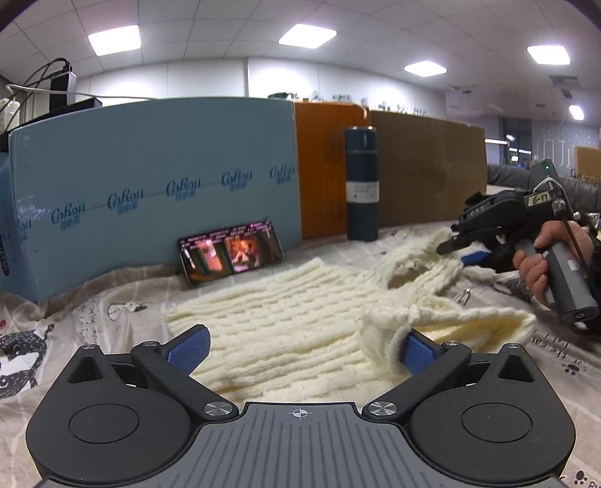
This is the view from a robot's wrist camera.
1. how far apart the orange box at pixel <323, 169> and the spot at <149, 66>
Round it.
3.55 m
2. Find the distance between the blue board at pixel <150, 179> and the camera. Round it.
0.32 m
3. When you look at this photo, can you tell me which of the two, the dark blue flask at pixel <361, 183> or the spot at <149, 66>, is positioned farther away from the camera that took it?
The spot at <149, 66>
4. Next, the distance between the blue board at pixel <150, 179> and the cream chunky-knit garment at pixel <285, 312>. Round it.
0.25 m
